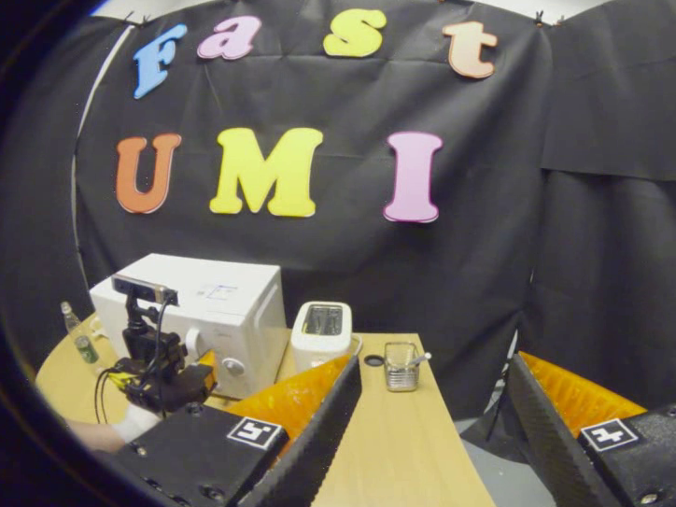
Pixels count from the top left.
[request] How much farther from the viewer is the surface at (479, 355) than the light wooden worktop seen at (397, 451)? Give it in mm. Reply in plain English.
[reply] I'd say 575 mm.
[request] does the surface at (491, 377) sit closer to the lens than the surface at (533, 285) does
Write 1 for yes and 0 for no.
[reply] 0
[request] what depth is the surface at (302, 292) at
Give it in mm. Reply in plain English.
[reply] That's 1010 mm.
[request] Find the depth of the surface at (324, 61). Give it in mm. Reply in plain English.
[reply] The surface at (324, 61) sits about 811 mm away.
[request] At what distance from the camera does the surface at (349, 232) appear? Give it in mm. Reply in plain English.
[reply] About 937 mm from the camera.
